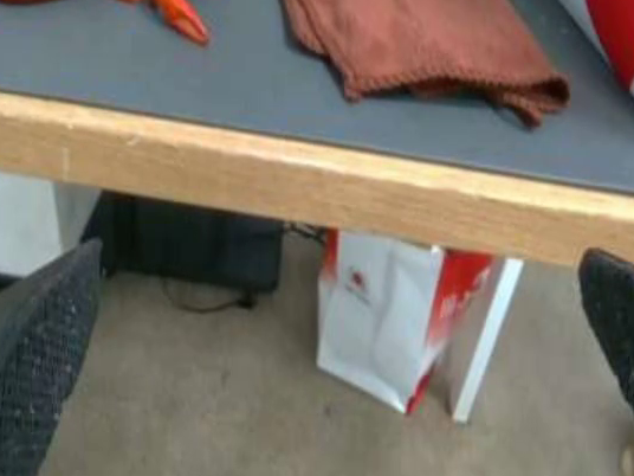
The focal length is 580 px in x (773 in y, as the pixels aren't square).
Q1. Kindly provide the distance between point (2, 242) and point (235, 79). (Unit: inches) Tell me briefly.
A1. Point (2, 242) and point (235, 79) sit about 41.7 inches from each other.

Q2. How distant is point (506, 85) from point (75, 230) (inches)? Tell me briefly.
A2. Going straight from point (75, 230) to point (506, 85) covers 43.2 inches.

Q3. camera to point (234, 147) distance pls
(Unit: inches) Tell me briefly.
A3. The distance from the camera to point (234, 147) is 8.9 inches.

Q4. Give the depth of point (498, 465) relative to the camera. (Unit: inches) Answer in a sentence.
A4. The estimated depth of point (498, 465) from the camera is 44.1 inches.

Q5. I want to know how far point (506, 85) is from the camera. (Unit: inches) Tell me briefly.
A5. From the lens, point (506, 85) is about 10.5 inches away.

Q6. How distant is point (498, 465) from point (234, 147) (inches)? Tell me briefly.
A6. The distance separating point (234, 147) and point (498, 465) is roughly 40.6 inches.

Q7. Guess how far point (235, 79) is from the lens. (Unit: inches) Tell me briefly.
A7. Point (235, 79) lies at roughly 10.2 inches from the camera.

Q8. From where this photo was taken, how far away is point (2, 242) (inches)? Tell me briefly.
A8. The depth of point (2, 242) is 44.5 inches.

